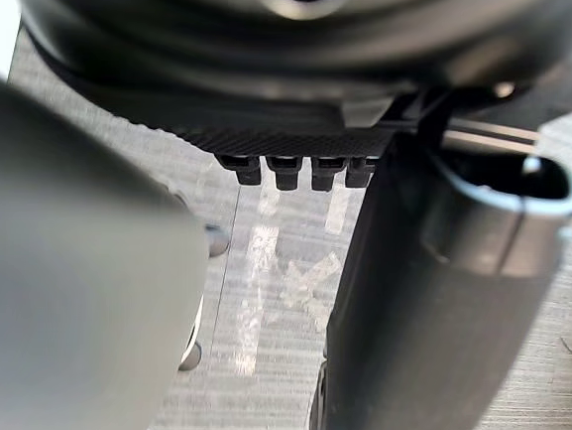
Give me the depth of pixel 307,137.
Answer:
About 0.067 meters
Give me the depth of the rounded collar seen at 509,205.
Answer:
About 0.040 meters
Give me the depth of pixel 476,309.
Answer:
About 0.045 meters
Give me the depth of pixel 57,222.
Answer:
About 0.119 meters
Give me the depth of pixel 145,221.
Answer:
About 0.174 meters
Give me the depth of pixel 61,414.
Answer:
About 0.137 meters
